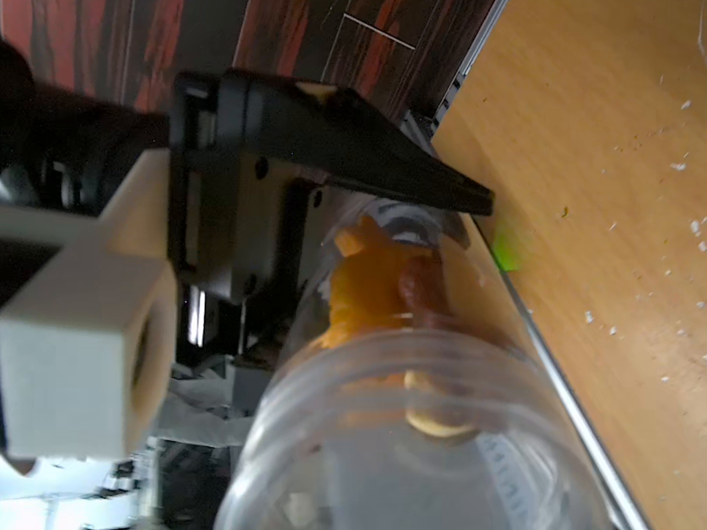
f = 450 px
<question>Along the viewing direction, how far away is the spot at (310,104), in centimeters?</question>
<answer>roughly 14 centimeters</answer>
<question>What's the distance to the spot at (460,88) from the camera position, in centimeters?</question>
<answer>roughly 58 centimeters</answer>
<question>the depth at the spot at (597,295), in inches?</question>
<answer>roughly 15 inches</answer>
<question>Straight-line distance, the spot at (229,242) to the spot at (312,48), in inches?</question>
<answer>roughly 21 inches</answer>
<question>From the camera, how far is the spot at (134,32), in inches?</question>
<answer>roughly 22 inches</answer>
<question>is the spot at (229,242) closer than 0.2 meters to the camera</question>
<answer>yes</answer>
